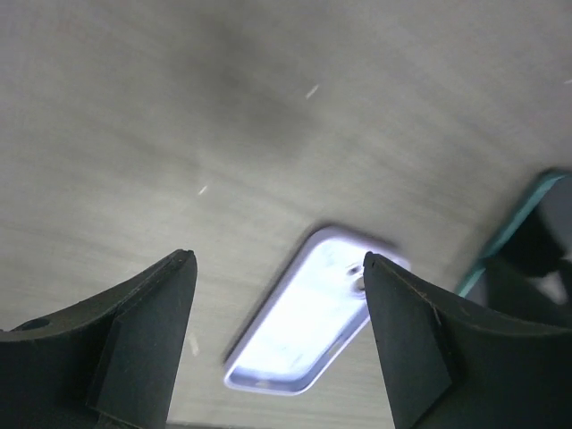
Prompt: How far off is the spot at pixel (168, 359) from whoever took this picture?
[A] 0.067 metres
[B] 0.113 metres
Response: B

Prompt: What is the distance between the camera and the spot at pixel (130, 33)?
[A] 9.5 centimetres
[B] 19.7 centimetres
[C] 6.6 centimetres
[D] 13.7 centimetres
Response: D

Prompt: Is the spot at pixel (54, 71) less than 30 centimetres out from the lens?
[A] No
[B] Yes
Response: B

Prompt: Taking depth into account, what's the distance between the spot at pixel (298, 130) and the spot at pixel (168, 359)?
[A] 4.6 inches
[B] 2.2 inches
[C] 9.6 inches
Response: A

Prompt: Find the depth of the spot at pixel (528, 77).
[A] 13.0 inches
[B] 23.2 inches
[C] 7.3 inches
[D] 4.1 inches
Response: C

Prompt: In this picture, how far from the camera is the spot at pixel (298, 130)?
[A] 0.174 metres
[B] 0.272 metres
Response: A

